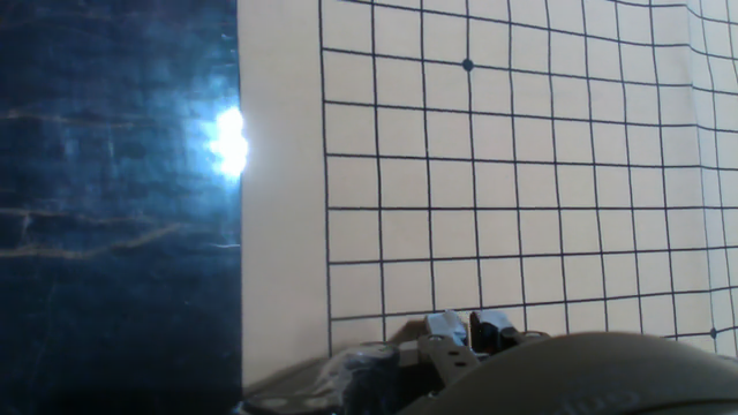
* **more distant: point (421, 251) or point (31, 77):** point (421, 251)
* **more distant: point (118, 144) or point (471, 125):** point (471, 125)
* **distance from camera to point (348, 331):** 214mm
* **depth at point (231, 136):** 204mm
